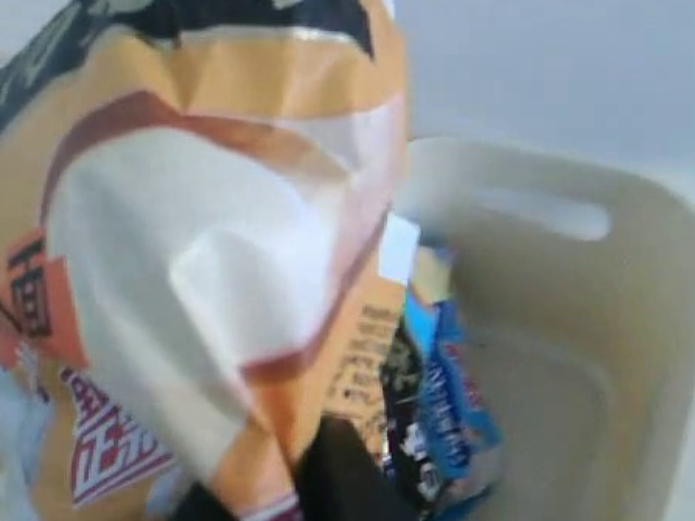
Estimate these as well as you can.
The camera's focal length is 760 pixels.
**Question:** Let me know the depth of the spot at pixel [549, 290]. Give it in centimeters. Round it.
**Answer:** 47

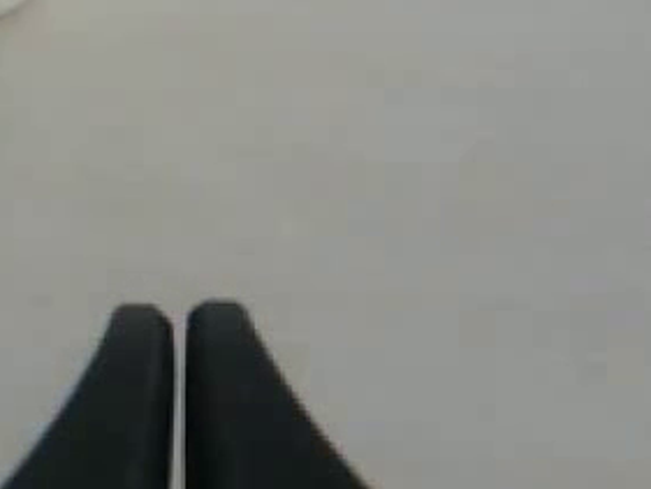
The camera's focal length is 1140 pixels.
**Question:** Let me know the depth of the spot at pixel [476, 441]. Give it in centimeters. Round it.
**Answer:** 34

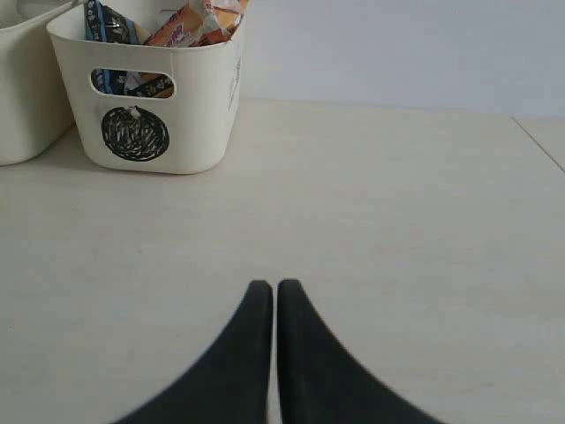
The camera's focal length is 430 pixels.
**Question:** Let me know the depth of the spot at pixel [66, 162]. Give it in centimeters. Round it.
**Answer:** 49

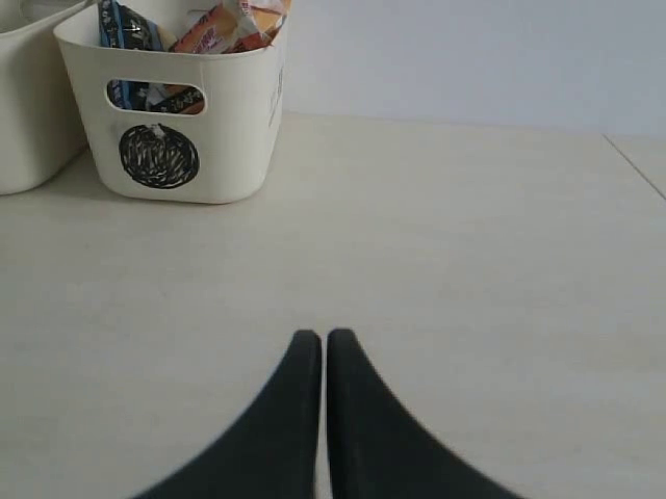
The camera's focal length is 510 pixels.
**Question:** Let me know the depth of the spot at pixel [325, 164]. Give it in centimeters. Round it.
**Answer:** 56

